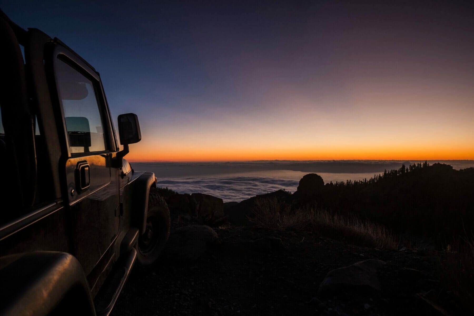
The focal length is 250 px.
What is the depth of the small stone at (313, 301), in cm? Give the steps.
Edge pixels: (306, 301), (321, 301)
True span ≈ 17.5 cm
Span in the image = 321 - 306 = 15 px
Depth = focal length * true span / span in the image = 250 * 17.5 / 15 = 291.7 cm
